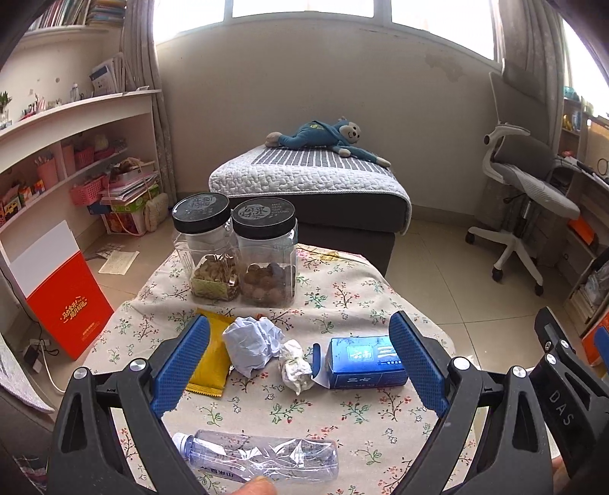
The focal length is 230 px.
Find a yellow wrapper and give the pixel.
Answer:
(213, 356)

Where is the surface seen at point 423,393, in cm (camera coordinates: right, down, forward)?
(4.7, 5.4, 6.8)

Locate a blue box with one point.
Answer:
(363, 361)

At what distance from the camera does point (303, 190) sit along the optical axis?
0.574m

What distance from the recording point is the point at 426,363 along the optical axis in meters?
0.072

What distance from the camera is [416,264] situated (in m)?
0.903

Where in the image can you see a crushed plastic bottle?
[259, 459]

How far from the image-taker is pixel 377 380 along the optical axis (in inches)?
10.06

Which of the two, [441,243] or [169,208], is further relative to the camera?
[169,208]

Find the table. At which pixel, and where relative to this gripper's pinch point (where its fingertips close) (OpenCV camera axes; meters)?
[342, 300], offset (0.074, 0.049, 0.263)

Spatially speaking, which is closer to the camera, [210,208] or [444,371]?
[444,371]

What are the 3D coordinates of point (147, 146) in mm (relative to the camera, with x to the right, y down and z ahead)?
(-834, -582, 994)

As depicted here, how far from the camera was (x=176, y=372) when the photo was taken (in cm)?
7.4

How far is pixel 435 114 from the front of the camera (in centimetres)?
89.8

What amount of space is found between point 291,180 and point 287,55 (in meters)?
0.786

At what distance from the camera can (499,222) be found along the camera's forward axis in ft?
3.397

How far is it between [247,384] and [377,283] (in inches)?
11.92

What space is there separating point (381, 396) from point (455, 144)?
127.6 centimetres

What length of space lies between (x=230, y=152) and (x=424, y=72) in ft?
3.628

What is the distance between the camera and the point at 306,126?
2.616ft
